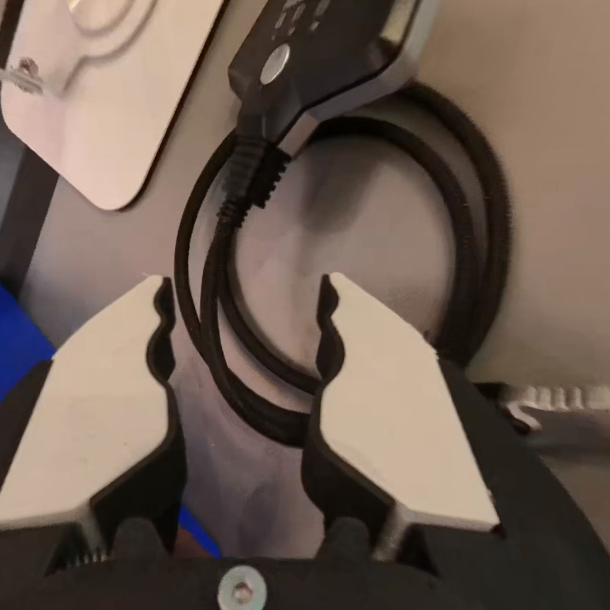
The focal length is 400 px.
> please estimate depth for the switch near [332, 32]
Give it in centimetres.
Roughly 12.6 centimetres from the viewpoint.
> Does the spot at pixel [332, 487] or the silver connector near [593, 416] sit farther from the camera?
The farther one is the silver connector near [593, 416].
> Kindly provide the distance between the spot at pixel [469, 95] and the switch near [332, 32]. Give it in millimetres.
Straight line: 60 millimetres.
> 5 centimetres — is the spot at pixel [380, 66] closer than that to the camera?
no
